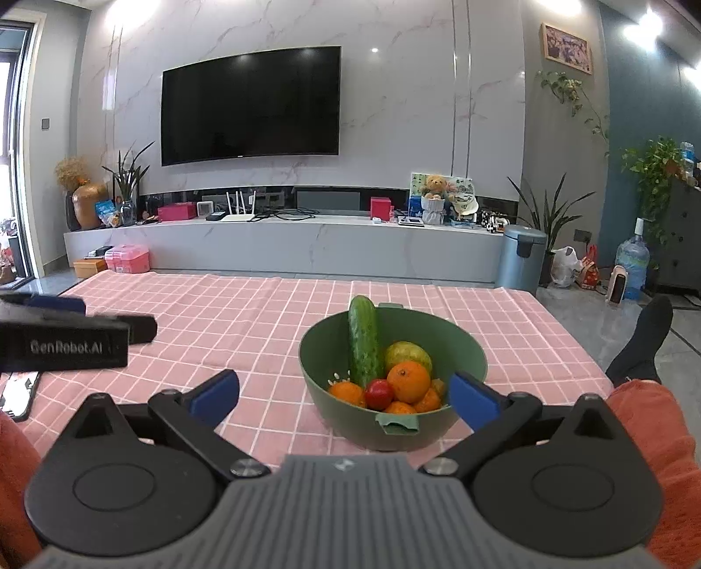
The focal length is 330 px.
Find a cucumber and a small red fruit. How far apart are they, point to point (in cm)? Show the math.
Cucumber: at (366, 354), depth ~ 34.2 cm
Small red fruit: at (378, 392), depth ~ 29.6 cm
Difference in the image plane ~ 2.9 cm
Depth difference = 34.2 - 29.6 = 4.6 cm
Straight-line distance = sqrt(difference in the image plane**2 + depth difference**2) = sqrt(2.9**2 + 4.6**2) = 5.4 cm
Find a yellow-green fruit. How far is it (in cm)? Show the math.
Pixel: (400, 352)
Opposite edges: (384, 358), (430, 358)
Size in pixels = 430 - 384 = 46 px
Real size ~ 5.2 cm
Distance from the camera = focal length * real size / size in pixels = 330 * 5.2 / 46 = 37.3 cm
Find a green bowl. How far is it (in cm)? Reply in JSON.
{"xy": [454, 350], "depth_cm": 36.5}
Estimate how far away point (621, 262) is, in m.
1.64
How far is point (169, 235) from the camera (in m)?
1.85
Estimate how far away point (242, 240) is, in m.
1.84
